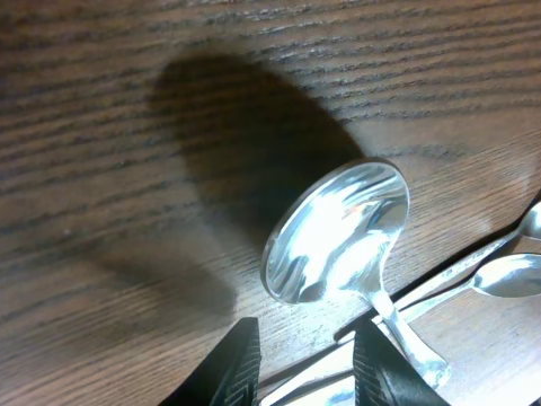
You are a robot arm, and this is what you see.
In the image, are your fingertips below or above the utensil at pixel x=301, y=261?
The fingertips appear below the utensil at pixel x=301, y=261 in the image.

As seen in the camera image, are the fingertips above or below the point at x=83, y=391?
In the camera image, the fingertips are above the point at x=83, y=391.

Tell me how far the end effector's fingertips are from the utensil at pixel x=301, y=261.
0.021 metres away.

